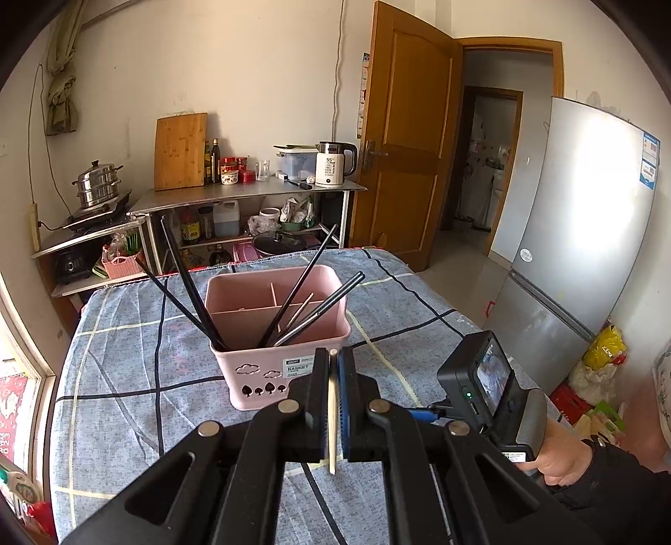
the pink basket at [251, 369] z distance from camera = 252 millimeters
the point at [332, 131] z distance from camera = 1489 millimeters
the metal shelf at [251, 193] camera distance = 1106 millimeters
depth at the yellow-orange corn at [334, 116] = No yellow-orange corn in view
